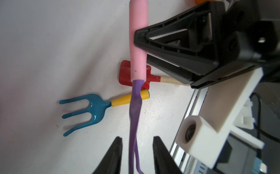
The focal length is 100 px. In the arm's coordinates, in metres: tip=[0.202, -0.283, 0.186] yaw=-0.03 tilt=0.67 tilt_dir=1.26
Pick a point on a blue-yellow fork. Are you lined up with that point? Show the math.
Blue-yellow fork: pixel (85, 111)
Going straight down, the gripper lands at: (124, 116)
Error right in the image ≈ -0.097 m
Error up in the image ≈ 0.014 m
Image right, in the arm's axes = (cos(yaw), sin(yaw)) = (cos(-0.03), sin(-0.03)) = (1.000, -0.030)
Image up, in the arm's axes = (-sin(yaw), cos(yaw)) = (0.030, 1.000)
Move = error right × image right + error up × image up = -0.097 × (1.000, -0.030) + 0.014 × (0.030, 1.000) = (-0.097, 0.017) m
Goal = tip + move = (0.202, -0.283) + (-0.097, 0.017) = (0.105, -0.266) m
Length of the move = √((-0.097)² + 0.017²) = 0.098 m
Lined up (within 0.02 m)? 0.098 ≥ 0.02, so no
